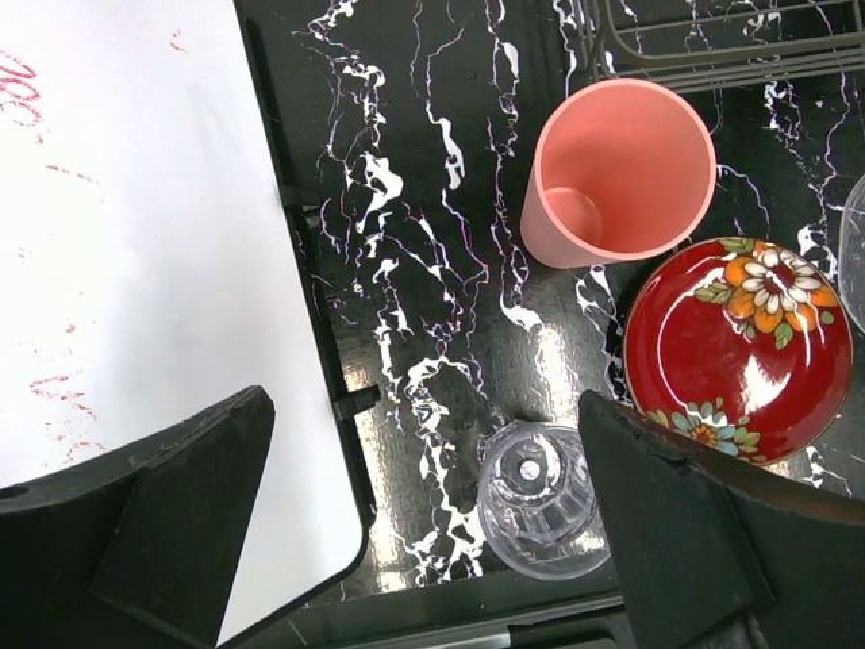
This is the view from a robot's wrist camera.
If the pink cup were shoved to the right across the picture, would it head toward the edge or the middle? the edge
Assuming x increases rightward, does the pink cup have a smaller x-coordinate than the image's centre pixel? no
